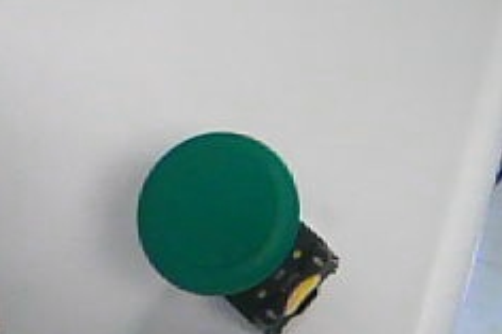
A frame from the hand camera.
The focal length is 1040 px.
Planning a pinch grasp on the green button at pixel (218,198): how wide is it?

around 3.7 centimeters

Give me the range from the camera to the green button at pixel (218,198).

around 23.9 centimeters

